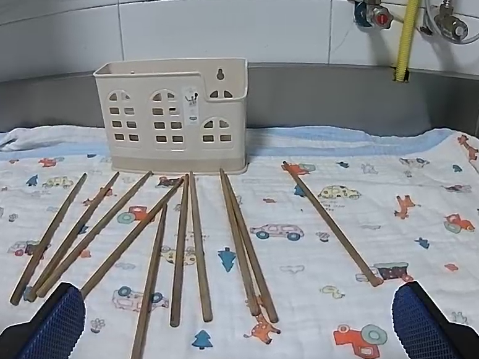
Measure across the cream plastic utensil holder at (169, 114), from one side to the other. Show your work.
Real size ≈ 15.4 cm
Edge pixels: (170, 60), (171, 172)
Apparent size = √((171 - 170)² + (172 - 60)²) = 112 px
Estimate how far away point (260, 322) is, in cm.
30.4
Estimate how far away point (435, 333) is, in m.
0.079
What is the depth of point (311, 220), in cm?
42.2
